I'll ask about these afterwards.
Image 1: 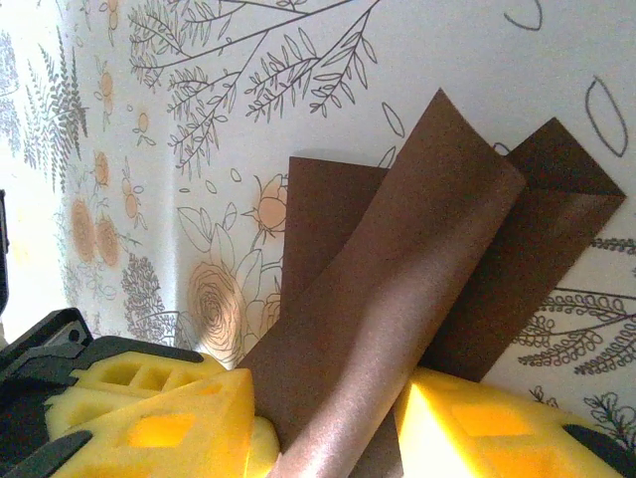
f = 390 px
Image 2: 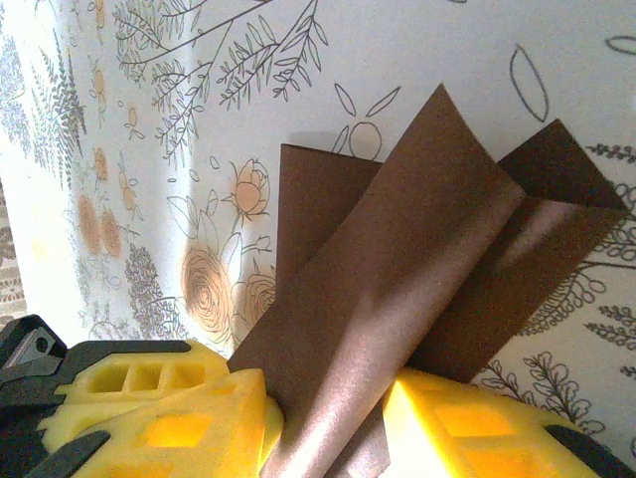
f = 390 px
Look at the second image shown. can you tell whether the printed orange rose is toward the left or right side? Left.
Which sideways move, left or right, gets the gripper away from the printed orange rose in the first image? Right.
